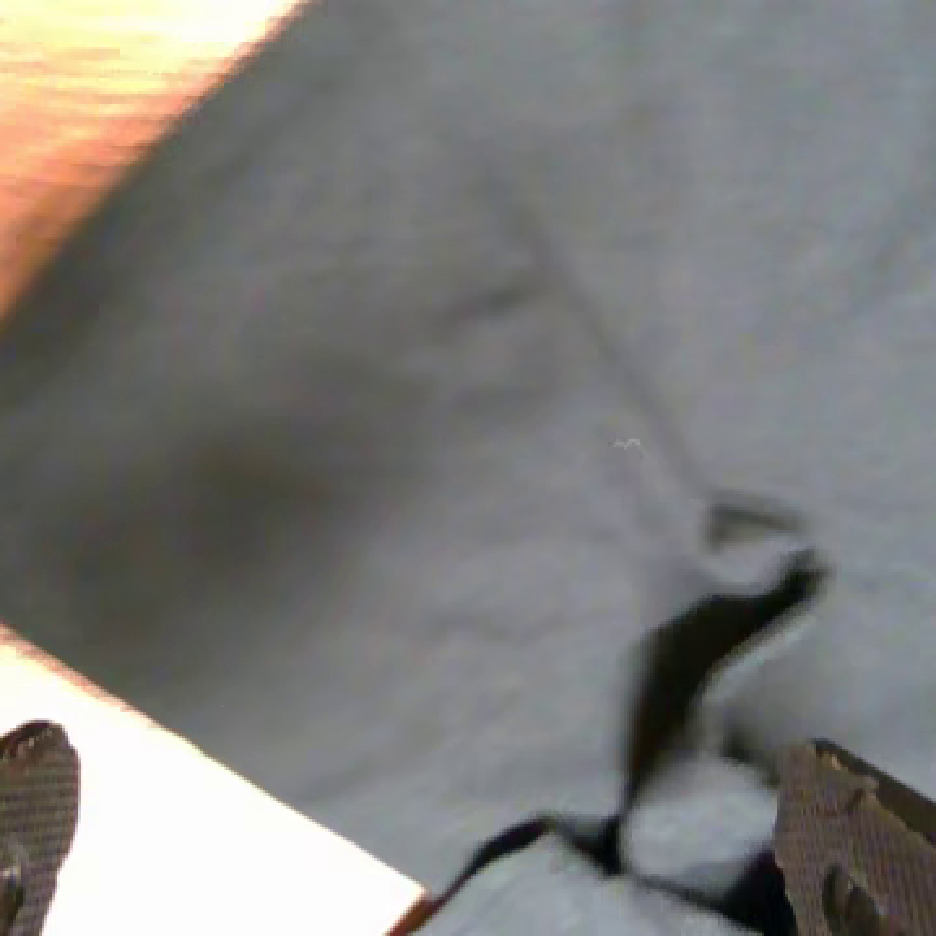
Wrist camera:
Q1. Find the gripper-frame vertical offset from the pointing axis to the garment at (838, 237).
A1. up: 31 millimeters

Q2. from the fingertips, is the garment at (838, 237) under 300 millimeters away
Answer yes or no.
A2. yes

